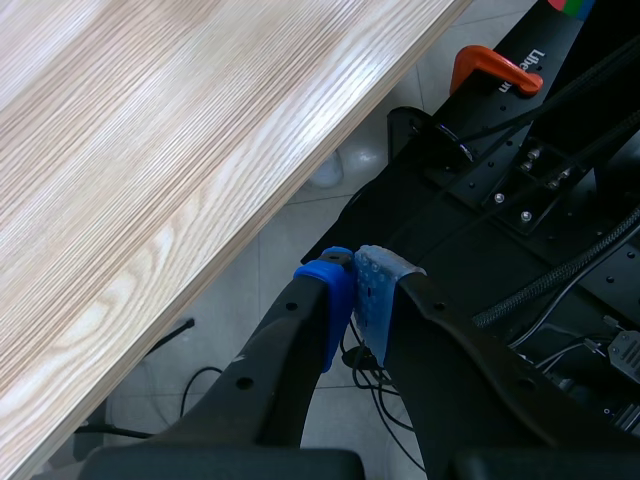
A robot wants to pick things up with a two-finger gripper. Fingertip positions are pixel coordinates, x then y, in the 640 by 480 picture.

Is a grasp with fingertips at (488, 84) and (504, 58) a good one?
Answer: Yes

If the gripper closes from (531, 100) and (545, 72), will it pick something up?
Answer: No

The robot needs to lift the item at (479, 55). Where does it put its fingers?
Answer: [[485, 90], [509, 53]]

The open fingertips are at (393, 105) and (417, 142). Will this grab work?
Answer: No

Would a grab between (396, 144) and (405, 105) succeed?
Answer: Yes

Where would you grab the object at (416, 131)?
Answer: [[372, 130], [446, 114]]

